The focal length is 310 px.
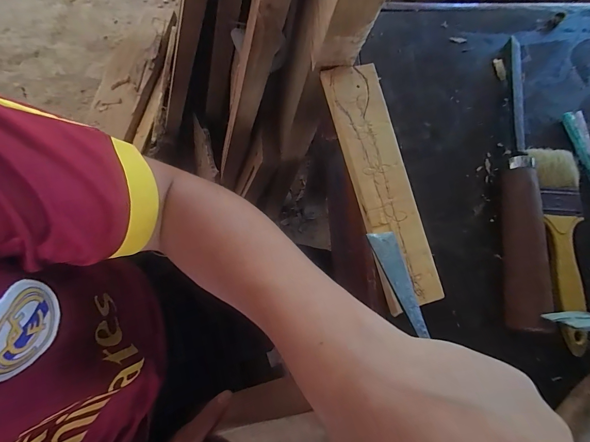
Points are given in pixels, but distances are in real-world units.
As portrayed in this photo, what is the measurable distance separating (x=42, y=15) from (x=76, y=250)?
59.14 inches

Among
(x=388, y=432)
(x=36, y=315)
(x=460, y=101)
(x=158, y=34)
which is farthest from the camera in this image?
(x=158, y=34)

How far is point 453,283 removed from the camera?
0.27m

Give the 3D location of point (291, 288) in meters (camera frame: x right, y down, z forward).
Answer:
(-0.002, 0.037, 0.168)

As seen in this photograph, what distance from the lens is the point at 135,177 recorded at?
8.53 inches

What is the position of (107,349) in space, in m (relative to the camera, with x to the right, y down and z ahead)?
(-0.159, 0.109, 0.261)

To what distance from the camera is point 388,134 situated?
28.5 cm

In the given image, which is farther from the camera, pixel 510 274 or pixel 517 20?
pixel 517 20

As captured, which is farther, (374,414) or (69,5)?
(69,5)

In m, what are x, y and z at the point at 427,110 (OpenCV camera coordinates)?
(0.135, -0.113, 0.315)

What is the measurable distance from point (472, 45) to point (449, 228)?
0.689ft

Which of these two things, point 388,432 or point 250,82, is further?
point 250,82

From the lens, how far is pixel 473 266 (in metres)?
0.28

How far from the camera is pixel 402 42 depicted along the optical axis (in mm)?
334

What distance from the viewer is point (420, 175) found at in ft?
0.97

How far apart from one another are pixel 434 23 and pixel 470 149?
0.15 metres

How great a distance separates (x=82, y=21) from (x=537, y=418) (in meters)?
1.65

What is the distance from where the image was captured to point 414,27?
33.9 centimetres

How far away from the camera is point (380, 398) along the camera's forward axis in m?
0.12

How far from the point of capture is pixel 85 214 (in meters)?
0.18

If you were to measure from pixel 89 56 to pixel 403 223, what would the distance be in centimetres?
140.3

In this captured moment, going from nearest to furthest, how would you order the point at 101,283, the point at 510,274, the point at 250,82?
1. the point at 510,274
2. the point at 101,283
3. the point at 250,82

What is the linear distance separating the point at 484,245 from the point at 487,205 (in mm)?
39
